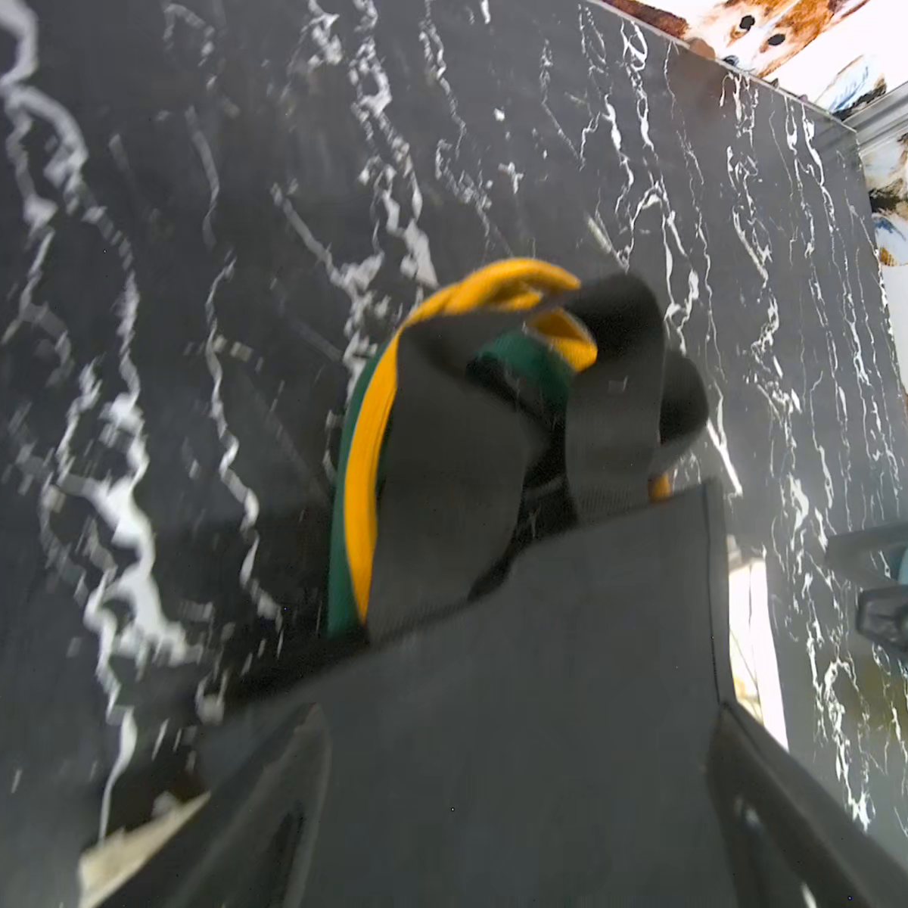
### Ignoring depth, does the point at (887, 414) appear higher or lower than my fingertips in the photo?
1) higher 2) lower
1

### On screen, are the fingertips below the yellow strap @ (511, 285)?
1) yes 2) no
1

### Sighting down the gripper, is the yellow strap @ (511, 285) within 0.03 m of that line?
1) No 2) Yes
1

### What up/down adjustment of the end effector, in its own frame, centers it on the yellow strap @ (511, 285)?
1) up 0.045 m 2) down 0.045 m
1

